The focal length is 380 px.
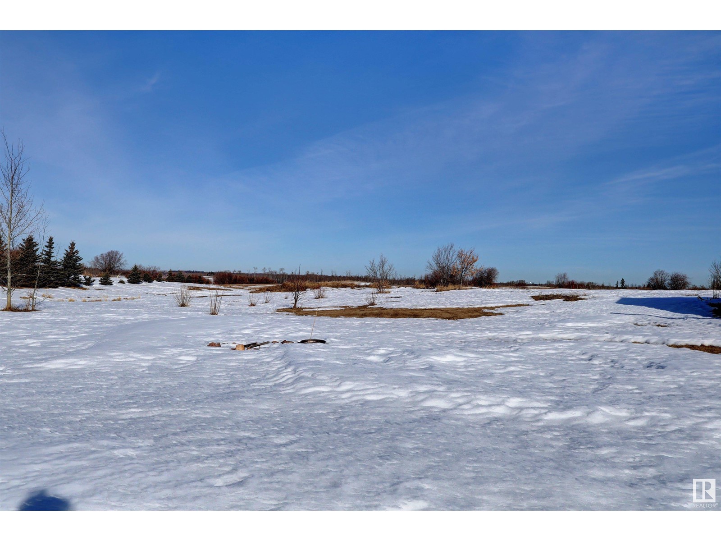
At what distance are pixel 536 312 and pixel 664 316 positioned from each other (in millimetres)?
3036

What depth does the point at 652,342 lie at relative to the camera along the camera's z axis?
7.01m

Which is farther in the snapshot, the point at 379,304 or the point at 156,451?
the point at 379,304

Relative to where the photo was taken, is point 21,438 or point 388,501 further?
point 21,438

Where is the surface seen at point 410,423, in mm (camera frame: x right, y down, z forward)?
(421, 1279, 3205)

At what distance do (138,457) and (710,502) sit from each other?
10.7ft

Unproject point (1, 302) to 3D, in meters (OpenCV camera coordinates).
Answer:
(-13.54, 1.21, 14.41)

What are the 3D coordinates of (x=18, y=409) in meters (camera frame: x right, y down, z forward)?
(-2.96, 1.20, 3.31)

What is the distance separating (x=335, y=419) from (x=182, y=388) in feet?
6.30

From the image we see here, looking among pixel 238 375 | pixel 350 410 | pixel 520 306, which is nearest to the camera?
pixel 350 410

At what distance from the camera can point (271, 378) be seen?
4.69 metres

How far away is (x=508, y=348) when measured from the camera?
6633mm

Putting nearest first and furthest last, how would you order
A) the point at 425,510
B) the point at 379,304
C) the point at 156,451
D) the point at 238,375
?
the point at 425,510, the point at 156,451, the point at 238,375, the point at 379,304

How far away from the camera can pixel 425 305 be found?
15.7 m

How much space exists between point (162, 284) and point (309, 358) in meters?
35.4

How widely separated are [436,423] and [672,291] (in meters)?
17.8

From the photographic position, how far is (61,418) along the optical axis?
3102 mm

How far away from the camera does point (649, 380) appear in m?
4.59

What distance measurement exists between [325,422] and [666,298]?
44.6 ft

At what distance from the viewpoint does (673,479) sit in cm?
229

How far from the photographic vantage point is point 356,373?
4.80m

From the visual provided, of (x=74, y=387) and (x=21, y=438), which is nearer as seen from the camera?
(x=21, y=438)

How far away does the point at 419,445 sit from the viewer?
2.73 meters
